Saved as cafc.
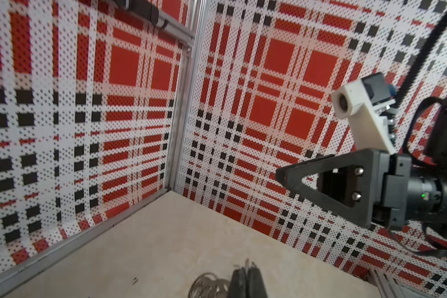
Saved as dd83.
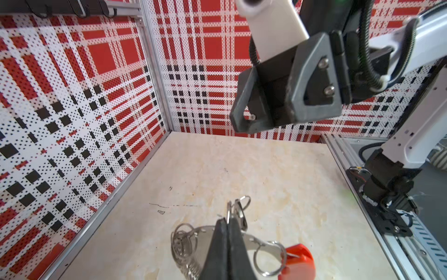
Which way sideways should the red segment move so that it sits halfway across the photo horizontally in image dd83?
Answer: right
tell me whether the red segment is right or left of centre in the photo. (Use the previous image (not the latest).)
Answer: right
